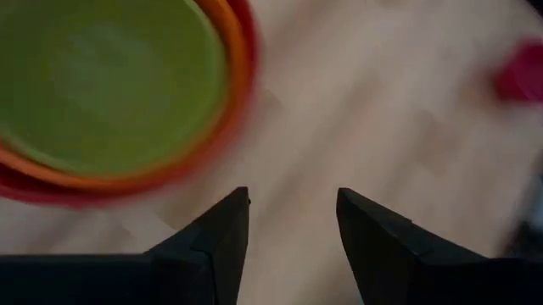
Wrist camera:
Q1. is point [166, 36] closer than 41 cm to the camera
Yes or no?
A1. Yes.

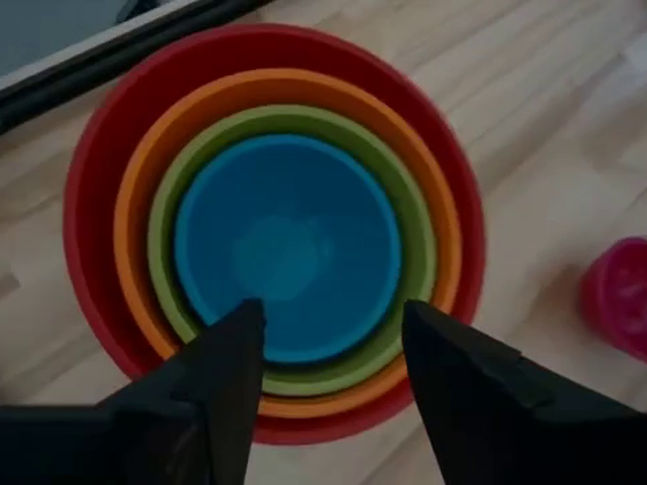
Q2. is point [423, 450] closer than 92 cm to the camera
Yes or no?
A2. Yes.

